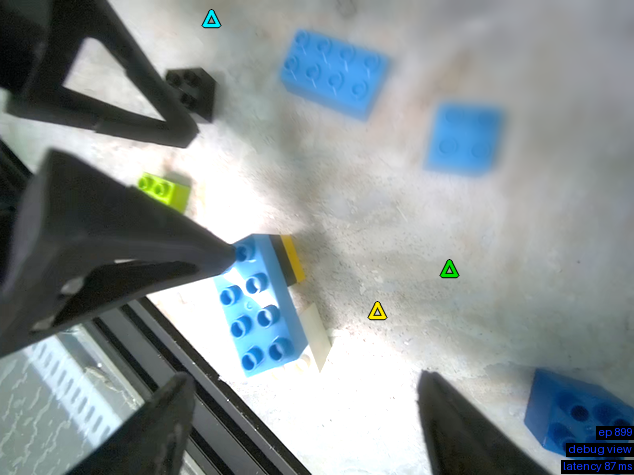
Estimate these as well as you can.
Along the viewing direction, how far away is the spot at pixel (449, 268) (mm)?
Approximately 170 millimetres
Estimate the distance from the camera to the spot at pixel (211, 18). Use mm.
Approximately 196 millimetres
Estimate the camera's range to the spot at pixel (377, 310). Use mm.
Approximately 178 millimetres
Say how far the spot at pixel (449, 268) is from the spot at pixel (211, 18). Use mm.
Approximately 237 millimetres
